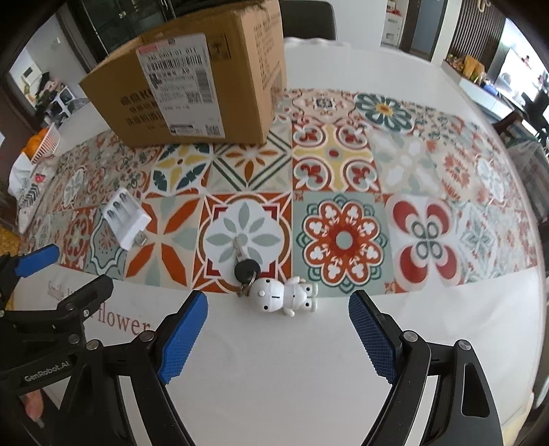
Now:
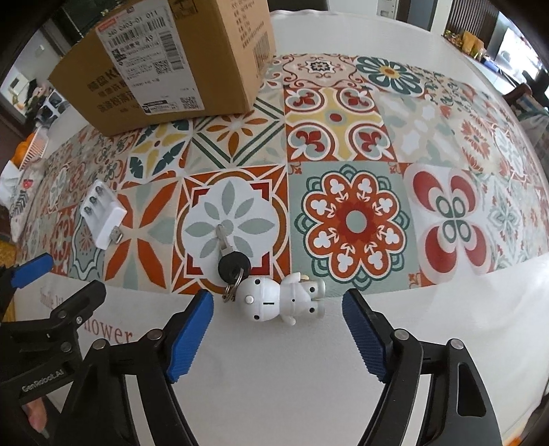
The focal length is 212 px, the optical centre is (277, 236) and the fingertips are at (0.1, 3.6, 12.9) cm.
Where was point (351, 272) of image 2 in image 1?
[338, 279]
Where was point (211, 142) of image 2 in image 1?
[229, 167]
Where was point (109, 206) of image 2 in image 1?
[136, 212]
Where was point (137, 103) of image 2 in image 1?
[165, 123]
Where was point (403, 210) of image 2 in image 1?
[382, 232]
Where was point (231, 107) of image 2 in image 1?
[247, 138]
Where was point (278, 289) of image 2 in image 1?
[282, 288]
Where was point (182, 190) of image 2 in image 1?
[204, 206]
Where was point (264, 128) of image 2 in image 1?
[275, 159]
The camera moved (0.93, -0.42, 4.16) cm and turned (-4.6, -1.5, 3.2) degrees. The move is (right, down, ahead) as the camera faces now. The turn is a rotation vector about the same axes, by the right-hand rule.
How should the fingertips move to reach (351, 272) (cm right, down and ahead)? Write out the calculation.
In image 1: (338, 279)
Lens distortion: small
With the camera's turn undone = (338, 279) rotated by (4.6, 1.5, -3.2) degrees = (345, 258)
Parallax in y = 258 − 272 = -14 px
Pixels from centre = 258 − 236 = 22 px
Depth = (focal length × move down − pixels from centre × move ahead) ÷ parallax = (212 × (-0.42) − 22 × 4.16) ÷ (-14) = (-89.04 − 91.52) ÷ (-14) = -180.56 ÷ (-14) = 12.9 cm
Right of the camera ≈ 4.7 cm
Down from the camera ≈ 2.4 cm
Offset = (right, down, depth) − fingertips = (4.7, 2.4, 12.9) − (0.1, 3.6, 12.9) = (4.6, -1.2, 0.0) cm
Is that point where the fingertips would close? maybe
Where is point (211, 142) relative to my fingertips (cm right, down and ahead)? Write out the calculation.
In image 1: (229, 167)
Lens distortion: too large to triangulate
Estimated depth ≈ 17.5 cm
Right of the camera ≈ -6.1 cm
Down from the camera ≈ -8.7 cm
Offset = (right, down, depth) − fingertips = (-6.1, -8.7, 17.5) − (0.1, 3.6, 12.9) = (-6.2, -12.3, 4.6) cm
Is that point where the fingertips would close? no
